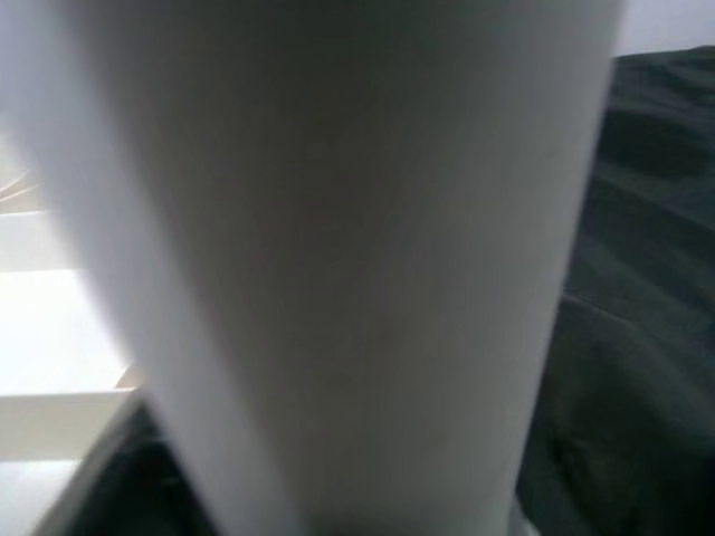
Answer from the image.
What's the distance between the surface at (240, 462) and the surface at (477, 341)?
1.5 in
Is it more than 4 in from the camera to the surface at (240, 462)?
no
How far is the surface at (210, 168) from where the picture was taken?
1.8 in
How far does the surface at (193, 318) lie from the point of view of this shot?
2.2 in
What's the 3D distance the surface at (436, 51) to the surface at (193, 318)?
1.6 in
